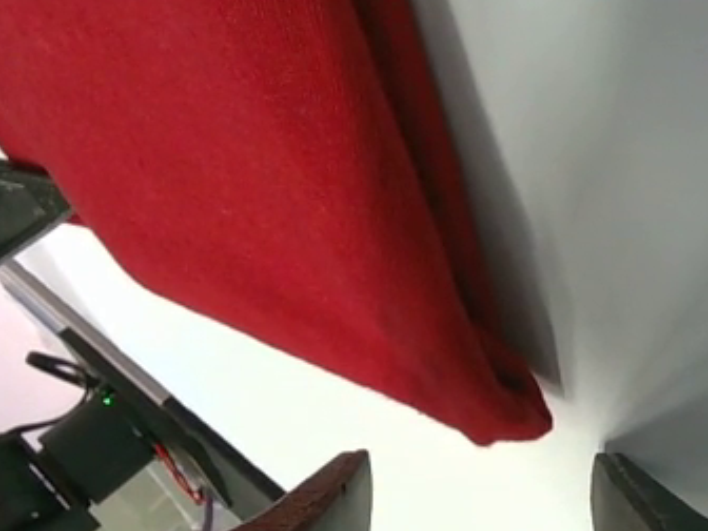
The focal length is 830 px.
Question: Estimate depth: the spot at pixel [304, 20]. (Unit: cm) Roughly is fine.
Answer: Roughly 11cm.

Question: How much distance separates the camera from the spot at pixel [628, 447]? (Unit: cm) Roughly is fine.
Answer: Maybe 15cm.

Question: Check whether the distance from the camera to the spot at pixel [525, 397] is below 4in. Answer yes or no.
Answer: no

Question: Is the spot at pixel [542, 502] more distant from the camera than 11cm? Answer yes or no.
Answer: yes

